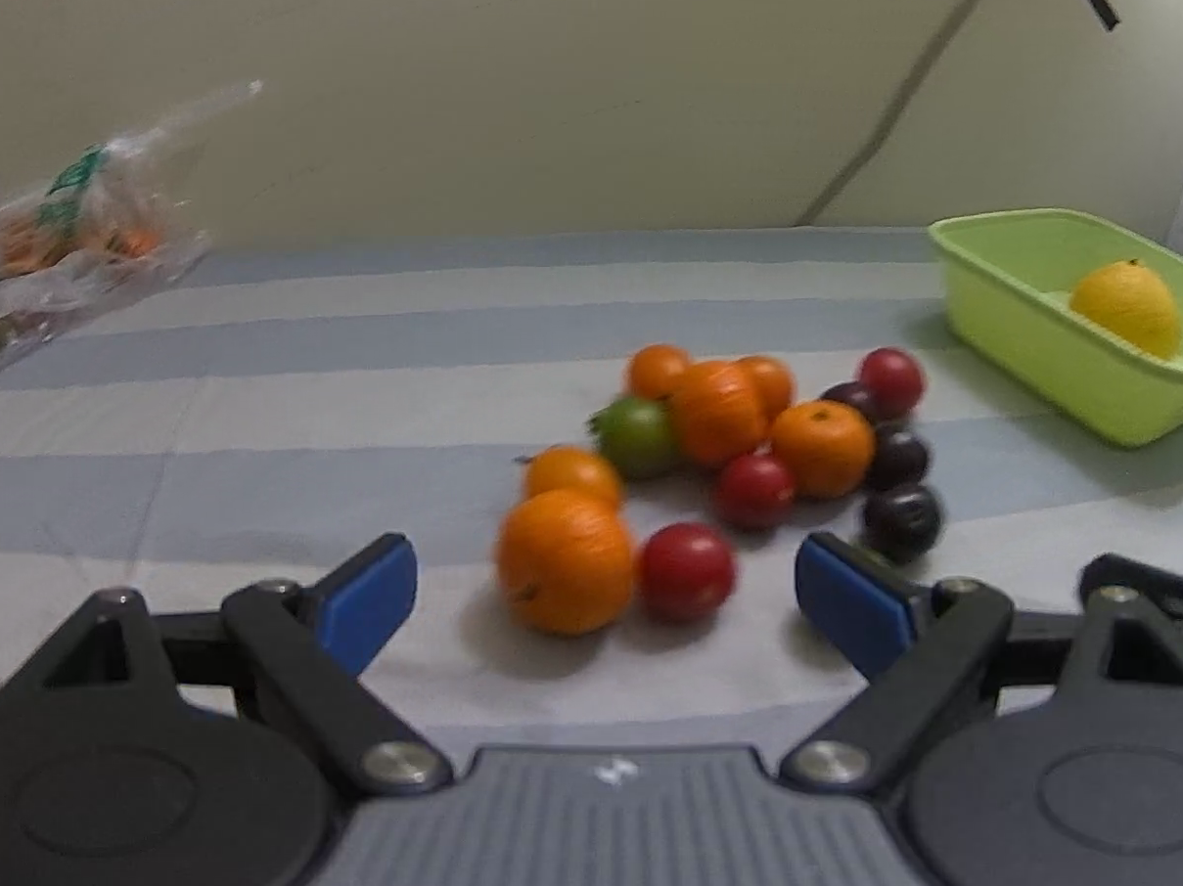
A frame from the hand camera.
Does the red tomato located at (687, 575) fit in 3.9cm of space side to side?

yep

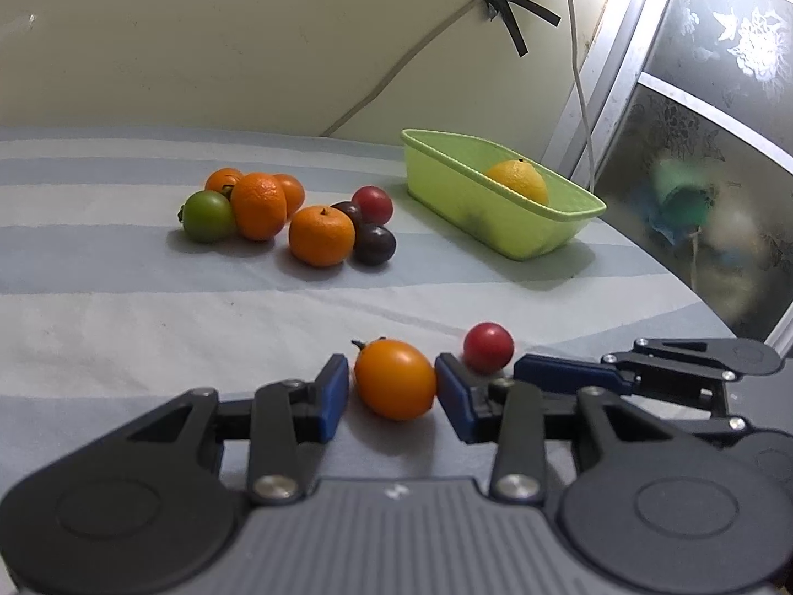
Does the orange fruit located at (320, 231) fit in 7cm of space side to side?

yep

